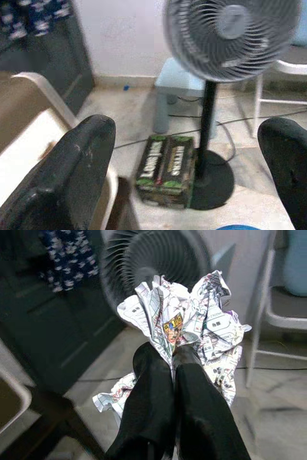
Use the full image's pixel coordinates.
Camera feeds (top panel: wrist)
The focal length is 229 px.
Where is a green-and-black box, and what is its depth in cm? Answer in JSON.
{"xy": [166, 168], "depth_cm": 78.9}
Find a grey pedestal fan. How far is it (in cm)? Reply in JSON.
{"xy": [233, 28], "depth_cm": 43.5}
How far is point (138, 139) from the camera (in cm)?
106.7
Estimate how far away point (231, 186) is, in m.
0.883
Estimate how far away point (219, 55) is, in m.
0.469
